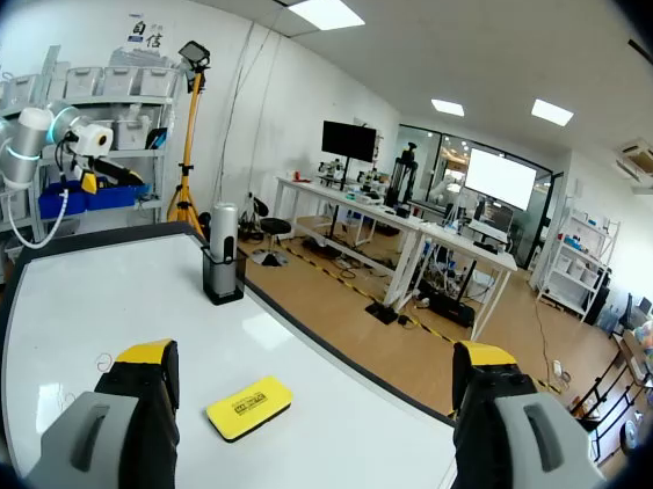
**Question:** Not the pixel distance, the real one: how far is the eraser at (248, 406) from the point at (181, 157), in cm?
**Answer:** 257.5cm

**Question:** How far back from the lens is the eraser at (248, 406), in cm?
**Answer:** 23.6cm

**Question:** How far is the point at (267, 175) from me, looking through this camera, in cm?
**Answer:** 309.0cm

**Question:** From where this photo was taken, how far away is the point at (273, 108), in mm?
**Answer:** 2722mm

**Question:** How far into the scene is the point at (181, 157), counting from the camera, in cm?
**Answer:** 209.2cm

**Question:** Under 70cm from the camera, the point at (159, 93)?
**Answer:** no

